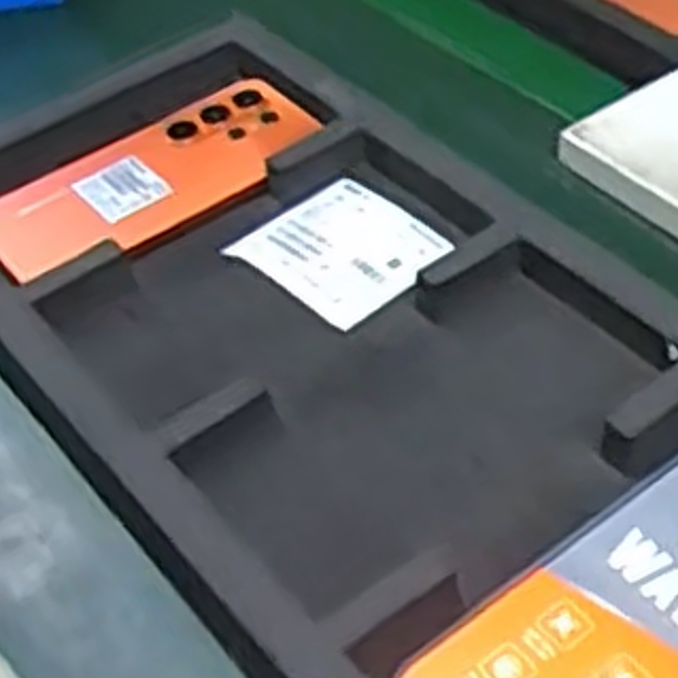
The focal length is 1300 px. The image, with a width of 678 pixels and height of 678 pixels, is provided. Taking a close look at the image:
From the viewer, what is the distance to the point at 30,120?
0.678m

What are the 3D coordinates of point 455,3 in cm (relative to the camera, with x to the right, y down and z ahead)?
(7.0, -20.2, 77.8)

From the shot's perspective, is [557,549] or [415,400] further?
[415,400]

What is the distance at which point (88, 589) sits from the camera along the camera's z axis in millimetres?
497

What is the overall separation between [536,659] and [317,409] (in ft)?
0.489

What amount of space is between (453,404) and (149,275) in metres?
0.165

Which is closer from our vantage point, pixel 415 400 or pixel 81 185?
pixel 415 400

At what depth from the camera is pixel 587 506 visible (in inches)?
18.64

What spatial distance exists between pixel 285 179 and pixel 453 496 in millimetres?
214

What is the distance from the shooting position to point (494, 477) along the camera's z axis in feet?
1.626

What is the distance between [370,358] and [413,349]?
0.062ft

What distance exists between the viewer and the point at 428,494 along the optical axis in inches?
19.31

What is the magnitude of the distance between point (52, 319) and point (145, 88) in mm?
173

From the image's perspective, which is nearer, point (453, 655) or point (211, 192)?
point (453, 655)

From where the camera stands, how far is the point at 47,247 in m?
0.610

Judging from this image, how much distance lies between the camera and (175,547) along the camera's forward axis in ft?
1.555

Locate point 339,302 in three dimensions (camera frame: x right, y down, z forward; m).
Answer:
(0.000, -0.016, 0.584)

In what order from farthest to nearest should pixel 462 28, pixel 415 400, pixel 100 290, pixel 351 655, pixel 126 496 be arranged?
1. pixel 462 28
2. pixel 100 290
3. pixel 415 400
4. pixel 126 496
5. pixel 351 655

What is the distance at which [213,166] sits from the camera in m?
0.654

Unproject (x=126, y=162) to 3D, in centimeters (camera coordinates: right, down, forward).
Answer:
(-10.5, -8.8, 65.7)

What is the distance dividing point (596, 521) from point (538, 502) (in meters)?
0.024

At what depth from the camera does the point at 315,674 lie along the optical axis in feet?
1.401

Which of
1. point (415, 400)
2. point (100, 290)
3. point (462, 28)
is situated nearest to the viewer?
point (415, 400)
